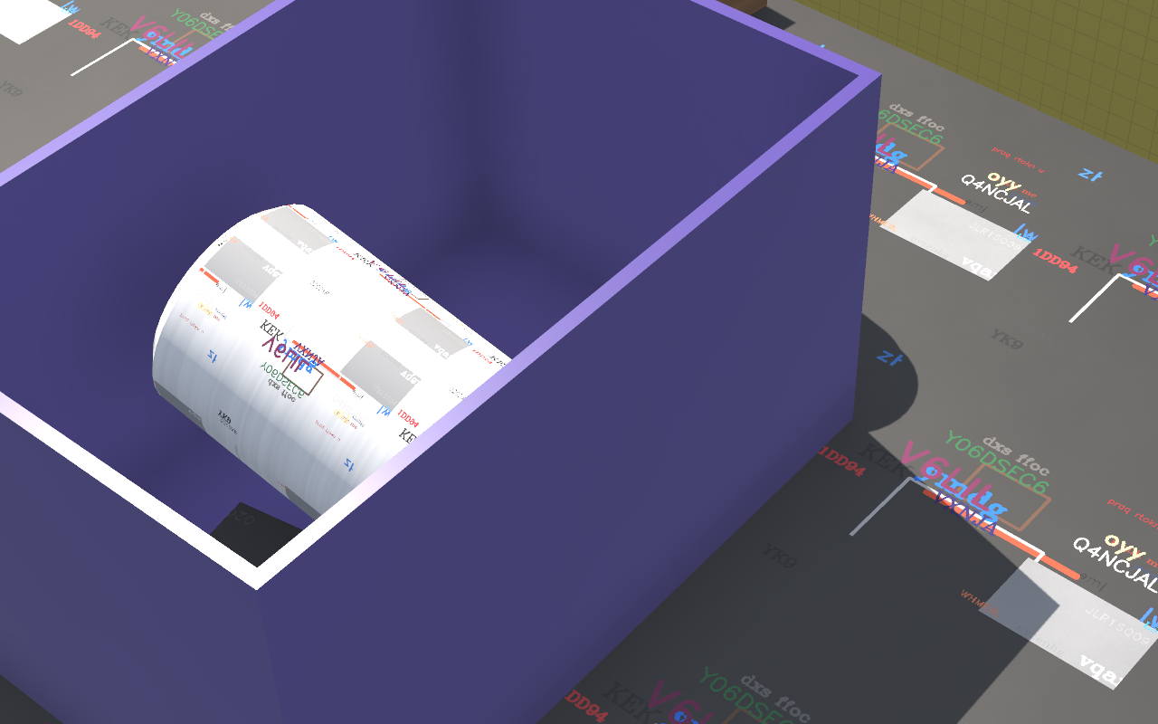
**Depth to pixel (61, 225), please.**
0.756 meters

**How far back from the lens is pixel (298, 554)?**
0.604 meters

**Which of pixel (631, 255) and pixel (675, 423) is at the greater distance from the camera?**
Pixel (631, 255)

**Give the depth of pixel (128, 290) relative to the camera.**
0.798 meters

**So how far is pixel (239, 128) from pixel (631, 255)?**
0.181 meters

